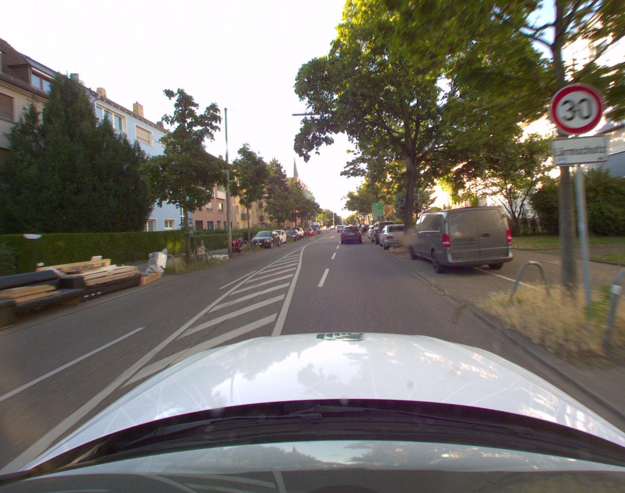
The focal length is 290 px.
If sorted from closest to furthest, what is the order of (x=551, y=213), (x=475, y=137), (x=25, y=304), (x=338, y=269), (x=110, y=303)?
(x=475, y=137) < (x=25, y=304) < (x=110, y=303) < (x=338, y=269) < (x=551, y=213)

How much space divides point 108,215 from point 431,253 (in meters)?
16.5

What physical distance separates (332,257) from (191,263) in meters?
6.54

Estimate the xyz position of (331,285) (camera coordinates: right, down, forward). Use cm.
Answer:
(51, 98, 758)

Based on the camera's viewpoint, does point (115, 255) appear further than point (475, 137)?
Yes

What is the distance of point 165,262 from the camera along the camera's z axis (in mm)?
12158

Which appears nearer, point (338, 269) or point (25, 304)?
point (25, 304)

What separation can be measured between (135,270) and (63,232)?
336 inches

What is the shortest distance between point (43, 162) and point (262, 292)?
1547 cm

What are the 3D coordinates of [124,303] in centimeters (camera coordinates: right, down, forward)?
(-459, 136, 776)

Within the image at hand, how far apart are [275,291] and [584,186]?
16.5 meters

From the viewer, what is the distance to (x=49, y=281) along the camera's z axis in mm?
7526

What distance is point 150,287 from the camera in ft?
32.1

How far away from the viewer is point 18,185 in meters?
15.7

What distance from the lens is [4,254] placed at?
1075cm

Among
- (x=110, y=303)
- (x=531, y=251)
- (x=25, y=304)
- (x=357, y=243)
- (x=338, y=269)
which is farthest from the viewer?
(x=357, y=243)

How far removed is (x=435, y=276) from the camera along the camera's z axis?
7.89 meters

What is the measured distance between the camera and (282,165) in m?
59.7

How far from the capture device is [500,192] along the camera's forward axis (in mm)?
15844

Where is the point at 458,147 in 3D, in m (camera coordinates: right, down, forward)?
(2.96, -1.97, 5.51)

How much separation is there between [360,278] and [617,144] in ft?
56.5

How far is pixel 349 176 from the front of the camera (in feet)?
83.6
